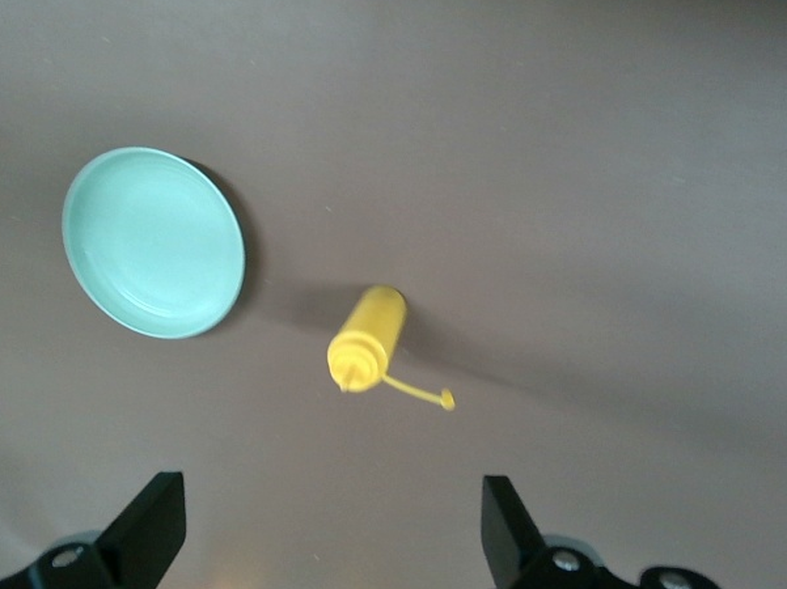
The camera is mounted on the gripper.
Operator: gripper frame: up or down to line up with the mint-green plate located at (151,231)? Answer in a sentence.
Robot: You'd move up.
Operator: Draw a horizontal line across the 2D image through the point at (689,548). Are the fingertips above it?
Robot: Yes.
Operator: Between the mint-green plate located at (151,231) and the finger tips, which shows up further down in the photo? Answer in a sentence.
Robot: The finger tips are further down in the photo.
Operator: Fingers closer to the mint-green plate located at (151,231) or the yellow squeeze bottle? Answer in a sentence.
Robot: Pretty sure it's the yellow squeeze bottle.
